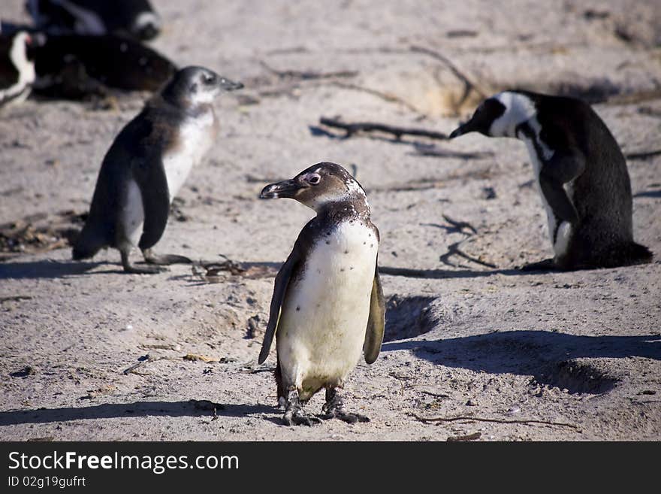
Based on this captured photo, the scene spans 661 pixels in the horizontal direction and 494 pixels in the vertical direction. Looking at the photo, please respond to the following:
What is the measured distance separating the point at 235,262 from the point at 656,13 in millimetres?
13386

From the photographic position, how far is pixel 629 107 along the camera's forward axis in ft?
54.8

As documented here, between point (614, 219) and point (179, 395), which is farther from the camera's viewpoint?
point (614, 219)

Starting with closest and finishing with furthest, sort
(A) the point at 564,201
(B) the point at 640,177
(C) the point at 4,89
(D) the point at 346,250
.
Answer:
(D) the point at 346,250
(A) the point at 564,201
(B) the point at 640,177
(C) the point at 4,89

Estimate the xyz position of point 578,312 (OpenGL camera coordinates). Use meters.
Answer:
(1.20, -0.31, -8.66)

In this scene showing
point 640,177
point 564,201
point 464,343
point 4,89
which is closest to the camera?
point 464,343

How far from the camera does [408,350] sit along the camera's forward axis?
27.1ft

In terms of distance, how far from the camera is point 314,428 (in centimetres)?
670

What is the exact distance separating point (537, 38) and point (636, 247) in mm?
11485

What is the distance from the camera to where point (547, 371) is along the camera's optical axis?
24.7 ft

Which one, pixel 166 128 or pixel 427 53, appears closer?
pixel 166 128

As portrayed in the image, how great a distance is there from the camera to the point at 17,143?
648 inches

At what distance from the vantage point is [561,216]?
10312 mm

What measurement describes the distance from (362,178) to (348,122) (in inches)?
61.0

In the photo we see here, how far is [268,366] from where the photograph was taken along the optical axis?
8.46 meters

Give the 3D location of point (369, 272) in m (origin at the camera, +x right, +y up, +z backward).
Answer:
(0.14, -0.10, -6.71)

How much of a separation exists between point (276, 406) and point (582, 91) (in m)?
12.1

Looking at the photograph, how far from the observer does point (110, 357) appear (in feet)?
27.7

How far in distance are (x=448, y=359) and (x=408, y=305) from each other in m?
1.80

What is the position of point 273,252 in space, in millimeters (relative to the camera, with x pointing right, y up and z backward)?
(-372, -34, -11641)

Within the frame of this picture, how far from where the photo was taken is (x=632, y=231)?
34.7ft

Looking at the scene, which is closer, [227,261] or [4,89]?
[227,261]
